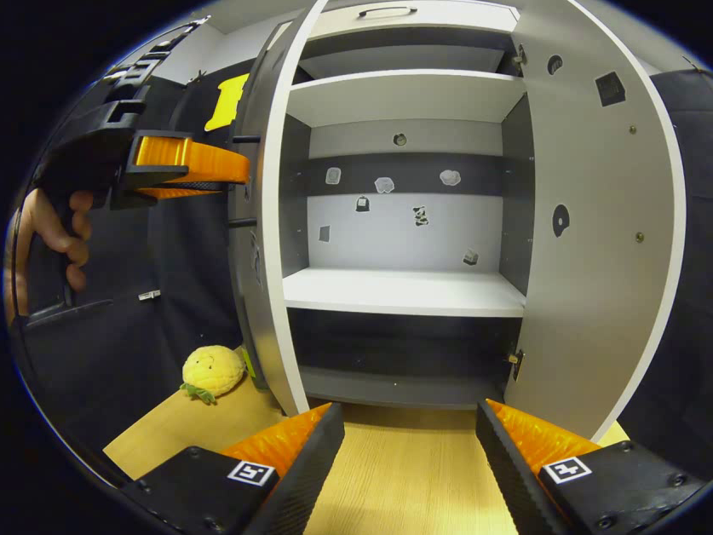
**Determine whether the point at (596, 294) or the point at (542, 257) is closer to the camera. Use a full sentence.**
Between the point at (596, 294) and the point at (542, 257), the one more in the foreground is the point at (596, 294).

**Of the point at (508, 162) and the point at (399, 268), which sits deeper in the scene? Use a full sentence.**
Measured from the camera, the farther of the point at (508, 162) and the point at (399, 268) is the point at (399, 268).

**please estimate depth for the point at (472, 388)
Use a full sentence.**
The picture puts the point at (472, 388) at a depth of 425 mm.

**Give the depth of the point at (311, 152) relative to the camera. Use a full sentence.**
The picture puts the point at (311, 152) at a depth of 631 mm.

